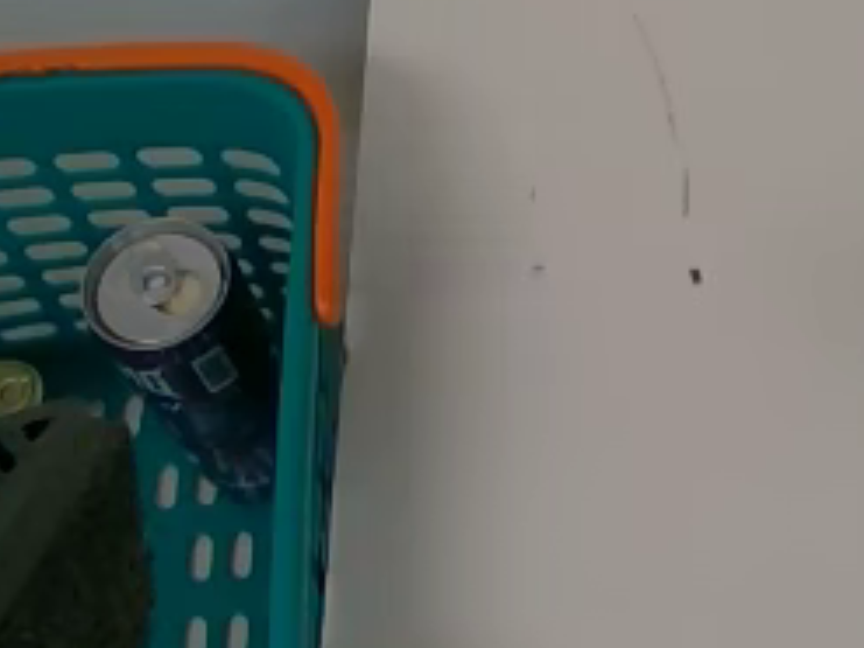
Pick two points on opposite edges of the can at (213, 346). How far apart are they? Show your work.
Real size ~ 5.3 cm
Opposite edges: (146, 397), (261, 311)
Size in the image = sqrt((261 - 146)**2 + (397 - 311)**2) = 144 px
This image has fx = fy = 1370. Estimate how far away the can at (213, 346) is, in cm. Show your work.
Distance = focal length * real size / size in the image = 1370 * 5.3 / 144 = 50.4 cm
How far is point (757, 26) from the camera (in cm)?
55.7
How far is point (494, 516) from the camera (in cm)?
46.7
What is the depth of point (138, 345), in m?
0.49
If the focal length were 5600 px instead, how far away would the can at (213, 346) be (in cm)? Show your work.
Distance = focal length * real size / size in the image = 5600 * 5.3 / 144 = 206.1 cm
